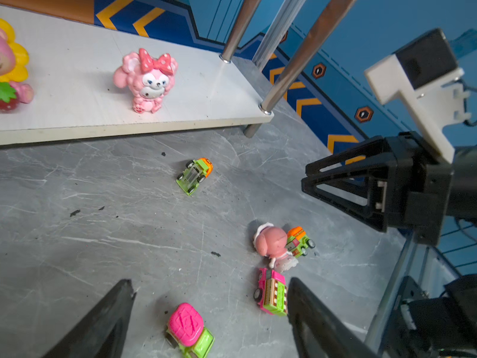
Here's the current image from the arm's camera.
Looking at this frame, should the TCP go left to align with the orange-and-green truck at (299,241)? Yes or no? No
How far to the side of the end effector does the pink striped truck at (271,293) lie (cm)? Right: 7.3 cm
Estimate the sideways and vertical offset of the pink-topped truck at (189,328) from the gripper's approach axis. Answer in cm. Left: 1.7 cm, down: 10.4 cm
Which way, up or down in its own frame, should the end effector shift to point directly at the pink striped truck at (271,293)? Down
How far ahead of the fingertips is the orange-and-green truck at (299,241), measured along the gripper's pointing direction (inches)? Around 6.7 in
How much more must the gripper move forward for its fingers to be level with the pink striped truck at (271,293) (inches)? Around 3.5 in
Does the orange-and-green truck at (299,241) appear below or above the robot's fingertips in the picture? Above
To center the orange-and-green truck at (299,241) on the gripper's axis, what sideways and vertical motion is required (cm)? Right: 14.1 cm, down: 13.6 cm
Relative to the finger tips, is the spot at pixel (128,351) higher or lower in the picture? Lower
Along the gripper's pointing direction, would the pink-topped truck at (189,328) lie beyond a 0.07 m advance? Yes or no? No
